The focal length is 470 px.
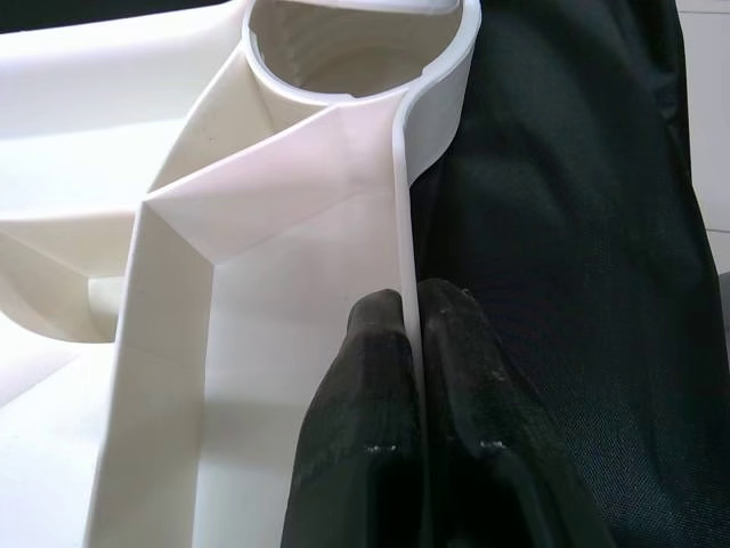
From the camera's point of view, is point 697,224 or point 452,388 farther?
point 697,224

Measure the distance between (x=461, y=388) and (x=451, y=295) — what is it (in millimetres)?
22

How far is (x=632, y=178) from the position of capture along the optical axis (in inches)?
4.91

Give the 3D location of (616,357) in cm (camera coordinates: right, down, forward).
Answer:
(5.9, 2.0, 11.1)

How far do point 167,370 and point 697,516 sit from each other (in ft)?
0.408

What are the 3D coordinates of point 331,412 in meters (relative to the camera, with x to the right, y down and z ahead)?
(-0.005, 0.019, 0.062)

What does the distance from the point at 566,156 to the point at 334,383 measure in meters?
0.100

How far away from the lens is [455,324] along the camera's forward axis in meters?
0.071

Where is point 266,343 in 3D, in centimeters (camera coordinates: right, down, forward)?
(-2.9, 2.0, 13.1)

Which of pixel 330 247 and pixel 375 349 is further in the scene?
pixel 330 247

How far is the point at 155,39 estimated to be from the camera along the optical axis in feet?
0.481

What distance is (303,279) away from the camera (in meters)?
0.135

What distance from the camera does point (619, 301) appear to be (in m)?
0.114

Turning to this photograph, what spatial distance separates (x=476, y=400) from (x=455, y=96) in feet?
0.305

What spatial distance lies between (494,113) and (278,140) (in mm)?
65

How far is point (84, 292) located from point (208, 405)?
5.9cm

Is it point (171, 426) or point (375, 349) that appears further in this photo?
point (171, 426)

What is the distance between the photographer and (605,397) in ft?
0.354

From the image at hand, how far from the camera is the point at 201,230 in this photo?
12.9 centimetres

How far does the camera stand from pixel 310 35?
0.477ft

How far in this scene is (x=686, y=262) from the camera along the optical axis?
0.384 ft
